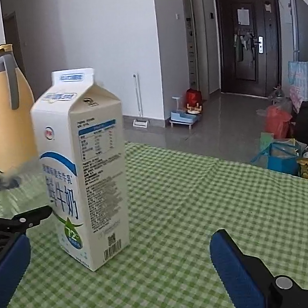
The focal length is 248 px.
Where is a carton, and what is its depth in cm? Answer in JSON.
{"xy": [83, 172], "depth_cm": 23.4}
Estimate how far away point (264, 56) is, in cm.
371.1
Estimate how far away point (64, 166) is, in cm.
23.5
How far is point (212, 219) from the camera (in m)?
0.355
